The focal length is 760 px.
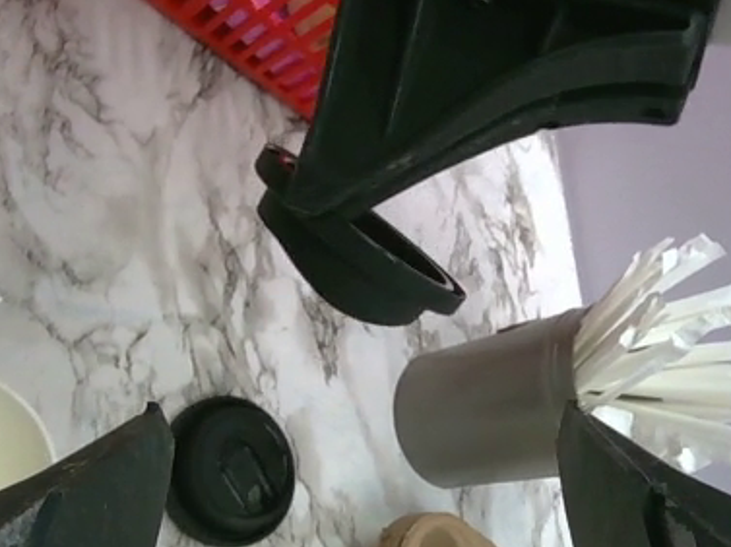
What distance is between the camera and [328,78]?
0.776 feet

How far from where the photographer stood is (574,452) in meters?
0.136

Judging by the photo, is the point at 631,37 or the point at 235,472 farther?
the point at 235,472

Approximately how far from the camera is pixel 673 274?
1.452ft

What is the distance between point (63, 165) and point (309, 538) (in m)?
0.269

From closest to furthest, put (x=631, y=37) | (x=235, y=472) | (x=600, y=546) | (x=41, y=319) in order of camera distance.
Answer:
1. (x=600, y=546)
2. (x=631, y=37)
3. (x=41, y=319)
4. (x=235, y=472)

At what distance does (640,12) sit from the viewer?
7.90 inches

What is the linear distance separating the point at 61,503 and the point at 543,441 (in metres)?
0.401

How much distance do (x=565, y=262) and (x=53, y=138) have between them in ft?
1.632

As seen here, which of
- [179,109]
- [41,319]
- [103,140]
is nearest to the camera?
[41,319]

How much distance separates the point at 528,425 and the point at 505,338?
0.216 feet

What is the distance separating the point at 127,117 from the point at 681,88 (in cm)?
35.5

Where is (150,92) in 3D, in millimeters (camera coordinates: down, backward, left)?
(-115, -498, 137)

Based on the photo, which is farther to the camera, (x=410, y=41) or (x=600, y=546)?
(x=410, y=41)

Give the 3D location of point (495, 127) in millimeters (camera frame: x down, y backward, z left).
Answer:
(-44, -235, -40)

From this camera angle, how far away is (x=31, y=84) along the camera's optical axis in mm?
448

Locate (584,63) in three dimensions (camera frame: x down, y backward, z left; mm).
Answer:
(-57, -209, -59)

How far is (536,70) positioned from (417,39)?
38 millimetres

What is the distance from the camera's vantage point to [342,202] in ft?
0.780

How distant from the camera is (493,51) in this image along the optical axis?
0.225 meters

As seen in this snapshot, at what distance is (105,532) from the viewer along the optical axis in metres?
0.115

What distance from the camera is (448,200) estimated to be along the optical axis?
66.5cm

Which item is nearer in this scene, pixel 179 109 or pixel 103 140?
pixel 103 140
